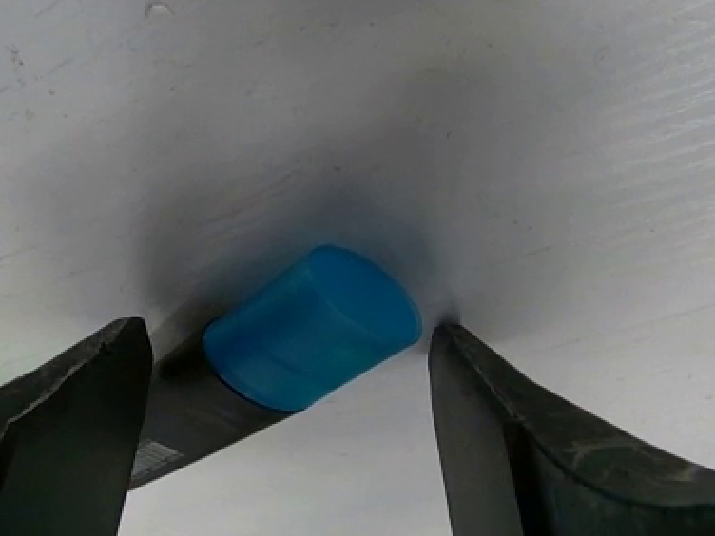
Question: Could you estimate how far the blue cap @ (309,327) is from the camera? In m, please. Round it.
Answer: approx. 0.13 m

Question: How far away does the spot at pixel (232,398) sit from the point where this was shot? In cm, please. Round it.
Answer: approx. 14 cm

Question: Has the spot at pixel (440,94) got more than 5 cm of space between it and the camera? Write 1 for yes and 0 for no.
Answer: 1

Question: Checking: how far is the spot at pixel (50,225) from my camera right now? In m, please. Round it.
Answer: approx. 0.13 m

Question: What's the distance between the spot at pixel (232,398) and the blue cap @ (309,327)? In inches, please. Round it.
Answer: approx. 1 in

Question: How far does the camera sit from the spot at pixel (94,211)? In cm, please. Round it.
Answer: approx. 13 cm

